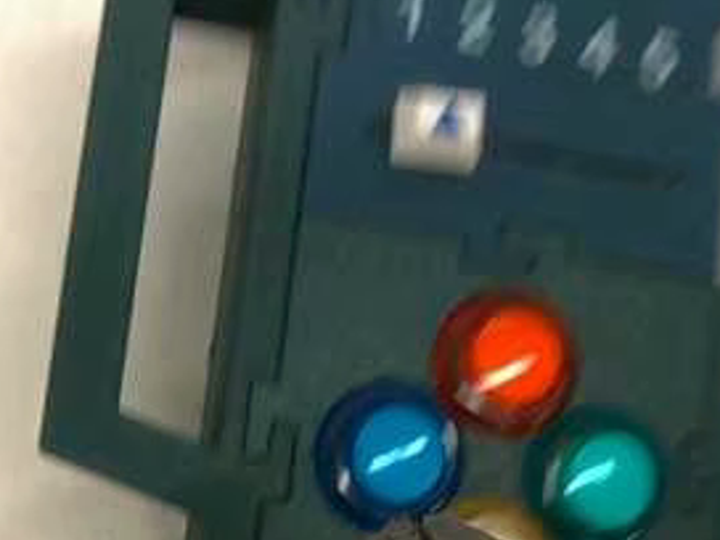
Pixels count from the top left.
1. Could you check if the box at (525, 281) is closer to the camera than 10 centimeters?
no
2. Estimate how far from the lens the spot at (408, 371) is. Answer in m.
0.251
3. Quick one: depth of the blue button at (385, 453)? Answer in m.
0.240
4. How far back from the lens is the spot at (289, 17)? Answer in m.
0.259
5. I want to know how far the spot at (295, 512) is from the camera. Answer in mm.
241
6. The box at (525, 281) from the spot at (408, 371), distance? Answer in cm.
3.4
